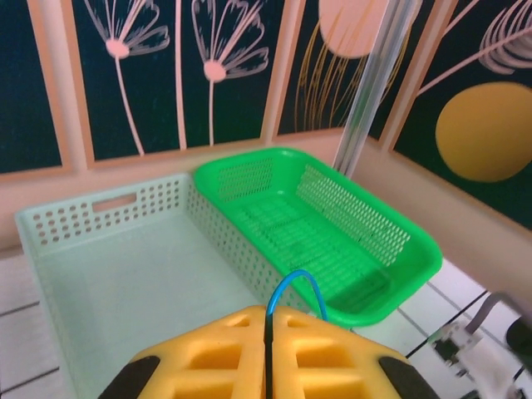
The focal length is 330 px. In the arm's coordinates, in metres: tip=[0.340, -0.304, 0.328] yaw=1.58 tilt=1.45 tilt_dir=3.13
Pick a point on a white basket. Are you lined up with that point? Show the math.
White basket: at (135, 273)
Where the gripper would land if lowered straight down: below the picture
Gap right in the picture ≈ -0.137 m
Gap up in the picture ≈ 0.279 m
Picture right, in the arm's axes = (cos(yaw), sin(yaw)) = (cos(1.58), sin(1.58)) = (-0.009, 1.000)
Picture up, in the arm's axes = (-sin(yaw), cos(yaw)) = (-1.000, -0.009)
Move = gap right × picture right + gap up × picture up = -0.137 × (-0.009, 1.000) + 0.279 × (-1.000, -0.009) = (-0.278, -0.140) m
Target = tip + move = (0.340, -0.304) + (-0.278, -0.140) = (0.062, -0.444) m
Length of the move = √((-0.278)² + (-0.140)²) = 0.311 m
Lined up (within 0.02 m)? 0.311 ≥ 0.02, so no
